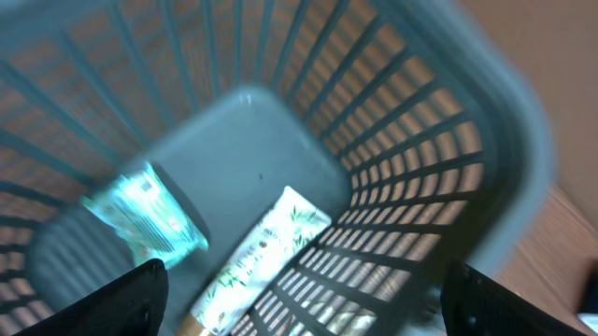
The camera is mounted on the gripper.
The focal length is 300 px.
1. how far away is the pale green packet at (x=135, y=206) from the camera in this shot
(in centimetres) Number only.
34.1
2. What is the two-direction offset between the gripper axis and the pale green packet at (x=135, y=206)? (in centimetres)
left by 18.6, down by 11.7
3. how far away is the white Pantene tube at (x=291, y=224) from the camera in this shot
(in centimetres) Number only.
36.9
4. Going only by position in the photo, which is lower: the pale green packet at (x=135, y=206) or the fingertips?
the fingertips
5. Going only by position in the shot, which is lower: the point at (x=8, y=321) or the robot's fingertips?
the point at (x=8, y=321)
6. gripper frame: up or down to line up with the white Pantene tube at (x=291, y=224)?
down
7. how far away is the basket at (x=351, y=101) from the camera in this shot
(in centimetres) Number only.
33.0
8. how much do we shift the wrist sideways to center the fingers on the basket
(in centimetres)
right by 5.6
